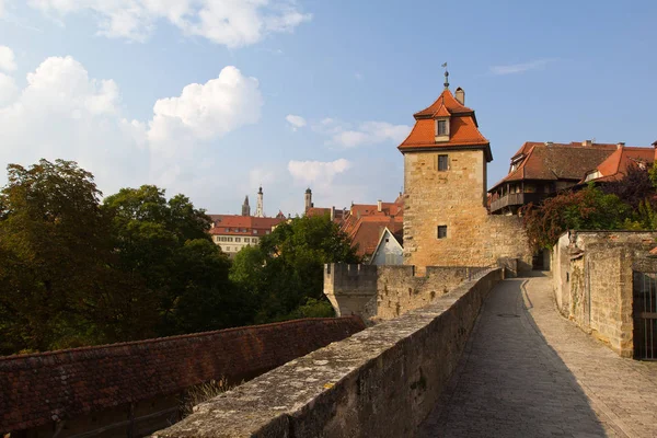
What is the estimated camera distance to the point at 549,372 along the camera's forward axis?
7875 millimetres

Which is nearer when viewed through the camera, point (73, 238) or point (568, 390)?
point (568, 390)

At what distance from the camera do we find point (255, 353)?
14.2m

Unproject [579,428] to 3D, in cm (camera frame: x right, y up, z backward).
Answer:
(255, -213, -532)

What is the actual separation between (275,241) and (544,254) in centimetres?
2373

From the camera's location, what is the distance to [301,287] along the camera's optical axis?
3928cm

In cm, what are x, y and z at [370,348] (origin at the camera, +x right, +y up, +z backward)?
(33, -102, -412)

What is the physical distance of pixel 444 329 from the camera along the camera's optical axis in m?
6.98

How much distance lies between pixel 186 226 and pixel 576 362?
32742 mm

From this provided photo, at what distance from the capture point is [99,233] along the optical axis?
2197cm

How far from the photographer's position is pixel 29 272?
19484 millimetres

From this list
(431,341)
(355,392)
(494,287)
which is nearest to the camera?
(355,392)

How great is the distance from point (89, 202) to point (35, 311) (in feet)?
16.5

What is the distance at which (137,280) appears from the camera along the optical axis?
23.4 meters

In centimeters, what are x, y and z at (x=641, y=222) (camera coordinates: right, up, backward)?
(1443, -18, -2422)

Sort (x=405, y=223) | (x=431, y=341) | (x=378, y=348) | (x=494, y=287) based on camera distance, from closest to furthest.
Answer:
(x=378, y=348) → (x=431, y=341) → (x=494, y=287) → (x=405, y=223)

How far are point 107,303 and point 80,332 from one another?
8.58ft

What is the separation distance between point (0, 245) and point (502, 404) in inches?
728

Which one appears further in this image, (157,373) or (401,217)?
(401,217)

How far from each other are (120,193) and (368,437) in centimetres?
3595

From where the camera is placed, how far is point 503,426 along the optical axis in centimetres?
531

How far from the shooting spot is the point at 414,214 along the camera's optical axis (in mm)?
29172
